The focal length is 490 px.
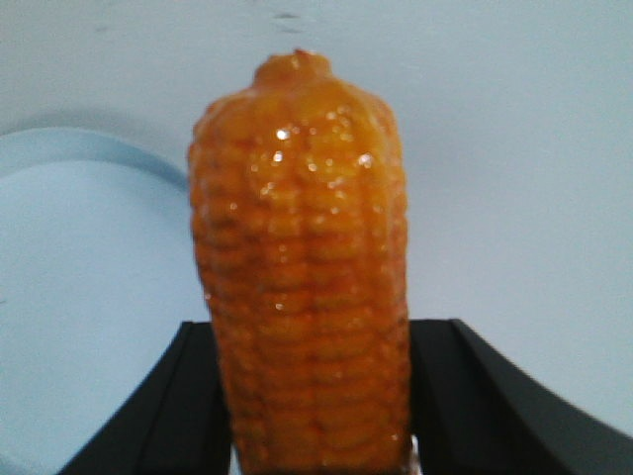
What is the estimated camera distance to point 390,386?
0.088 meters

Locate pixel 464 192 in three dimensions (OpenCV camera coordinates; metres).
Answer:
(0.071, -0.016, 0.231)

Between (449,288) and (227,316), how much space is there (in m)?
0.168

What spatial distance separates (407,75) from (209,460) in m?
0.196

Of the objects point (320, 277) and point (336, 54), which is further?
point (336, 54)

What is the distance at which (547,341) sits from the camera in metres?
0.230

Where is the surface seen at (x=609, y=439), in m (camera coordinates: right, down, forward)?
(0.043, 0.031, 0.071)

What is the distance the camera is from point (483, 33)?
9.00 inches

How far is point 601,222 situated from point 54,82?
0.267 m

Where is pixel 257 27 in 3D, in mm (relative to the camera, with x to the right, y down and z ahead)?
(-26, -95, 233)

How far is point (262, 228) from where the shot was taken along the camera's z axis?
0.252 feet

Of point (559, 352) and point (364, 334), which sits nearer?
point (364, 334)

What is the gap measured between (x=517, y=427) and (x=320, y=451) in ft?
0.106

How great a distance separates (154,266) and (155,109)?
0.248 ft

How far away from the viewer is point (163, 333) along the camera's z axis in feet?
0.775

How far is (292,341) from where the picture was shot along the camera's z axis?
8.0 centimetres

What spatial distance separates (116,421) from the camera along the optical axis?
0.080 meters

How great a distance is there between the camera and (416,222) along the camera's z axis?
232mm

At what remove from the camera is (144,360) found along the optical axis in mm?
237

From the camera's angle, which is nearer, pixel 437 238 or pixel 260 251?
pixel 260 251

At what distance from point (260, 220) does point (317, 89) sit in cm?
2.4
